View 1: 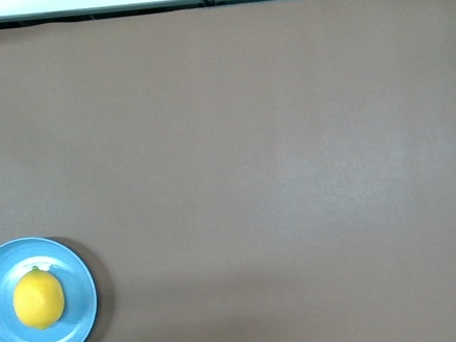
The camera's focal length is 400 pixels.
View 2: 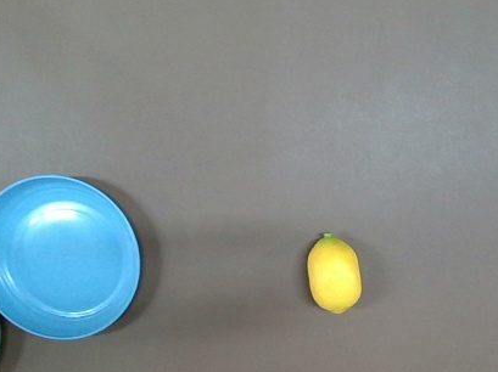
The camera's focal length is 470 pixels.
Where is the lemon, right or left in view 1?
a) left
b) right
a) left
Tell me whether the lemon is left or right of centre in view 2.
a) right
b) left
a) right
